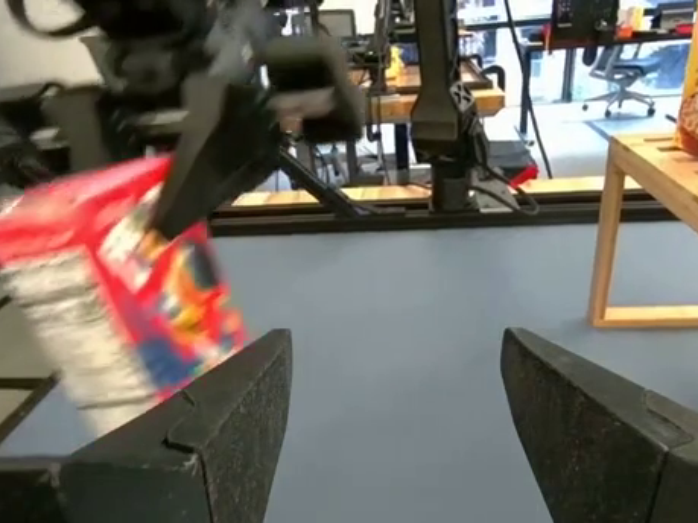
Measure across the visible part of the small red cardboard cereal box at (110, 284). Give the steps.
Real span ≈ 7.7 cm
Edge pixels: (36, 329), (204, 228)
Span in pixels = √((204 - 36)² + (329 - 228)²) = 196 px
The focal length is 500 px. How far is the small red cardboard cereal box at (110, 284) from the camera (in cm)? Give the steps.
Depth = focal length × real span / span in pixels = 500 × 7.7 / 196 = 19.6 cm
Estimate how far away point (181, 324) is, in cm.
21.2
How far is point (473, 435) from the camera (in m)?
0.348
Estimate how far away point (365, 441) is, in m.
0.353
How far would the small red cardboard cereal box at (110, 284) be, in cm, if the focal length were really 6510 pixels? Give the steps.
Depth = focal length × real span / span in pixels = 6510 × 7.7 / 196 = 255.8 cm
